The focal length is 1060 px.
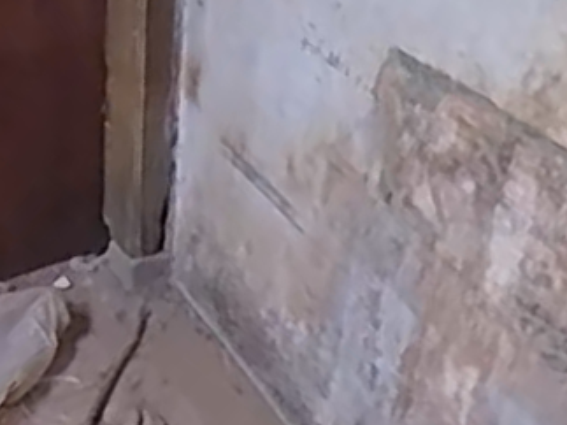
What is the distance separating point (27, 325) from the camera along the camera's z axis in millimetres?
1438

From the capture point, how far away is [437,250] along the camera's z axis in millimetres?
1072

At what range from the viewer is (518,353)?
1.014 metres

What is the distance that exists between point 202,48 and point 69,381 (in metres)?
0.496

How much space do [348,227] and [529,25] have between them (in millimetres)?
361

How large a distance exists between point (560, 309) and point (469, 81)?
0.684 ft

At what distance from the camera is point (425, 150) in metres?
1.048

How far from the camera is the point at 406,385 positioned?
1.182 metres

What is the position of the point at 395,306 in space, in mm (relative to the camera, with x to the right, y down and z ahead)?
(113, 98, 1161)

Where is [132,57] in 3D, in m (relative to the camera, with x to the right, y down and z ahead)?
(-0.207, -0.214, 1.441)

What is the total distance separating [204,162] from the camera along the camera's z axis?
1.475 metres

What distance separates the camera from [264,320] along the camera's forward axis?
56.81 inches

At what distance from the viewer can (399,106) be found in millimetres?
1056

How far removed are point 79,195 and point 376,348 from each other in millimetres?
612

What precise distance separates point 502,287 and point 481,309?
4.0 cm

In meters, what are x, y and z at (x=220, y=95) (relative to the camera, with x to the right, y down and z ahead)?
(-0.083, -0.152, 1.385)

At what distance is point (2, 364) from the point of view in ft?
4.563
